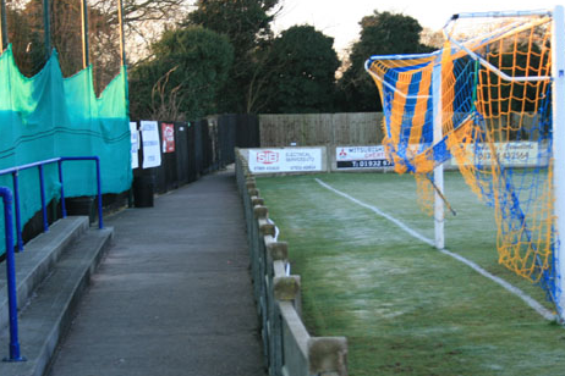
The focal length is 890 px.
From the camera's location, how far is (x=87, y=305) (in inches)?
384

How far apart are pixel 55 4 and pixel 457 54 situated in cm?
2616

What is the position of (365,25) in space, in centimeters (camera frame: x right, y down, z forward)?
(500, -990, 5440)

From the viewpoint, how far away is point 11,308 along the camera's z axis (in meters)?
6.67

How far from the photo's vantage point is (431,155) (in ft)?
47.5

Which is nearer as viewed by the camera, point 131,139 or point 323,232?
point 323,232

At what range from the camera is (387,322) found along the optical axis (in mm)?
8944

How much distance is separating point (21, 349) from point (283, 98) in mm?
46455

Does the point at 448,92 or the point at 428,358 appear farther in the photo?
the point at 448,92

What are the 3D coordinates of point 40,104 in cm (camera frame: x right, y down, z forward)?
(-354, -123, 1303)

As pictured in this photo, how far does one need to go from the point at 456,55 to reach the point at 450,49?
3.12 feet

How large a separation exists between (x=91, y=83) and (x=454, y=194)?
10.9 m

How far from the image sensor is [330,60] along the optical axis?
177 feet

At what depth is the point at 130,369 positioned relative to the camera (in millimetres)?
7243

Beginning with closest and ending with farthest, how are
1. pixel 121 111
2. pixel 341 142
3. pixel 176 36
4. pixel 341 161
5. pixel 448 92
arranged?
1. pixel 448 92
2. pixel 121 111
3. pixel 341 161
4. pixel 176 36
5. pixel 341 142

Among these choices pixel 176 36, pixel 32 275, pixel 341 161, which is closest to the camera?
pixel 32 275

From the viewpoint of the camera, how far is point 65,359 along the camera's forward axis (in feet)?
24.8

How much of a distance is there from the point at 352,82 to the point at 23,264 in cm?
4567

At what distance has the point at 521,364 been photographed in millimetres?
7222

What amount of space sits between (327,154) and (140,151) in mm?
12533

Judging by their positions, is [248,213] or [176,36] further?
[176,36]

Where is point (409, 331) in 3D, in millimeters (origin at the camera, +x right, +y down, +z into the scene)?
(1213, 1377, 8549)

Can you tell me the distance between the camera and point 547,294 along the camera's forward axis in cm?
962
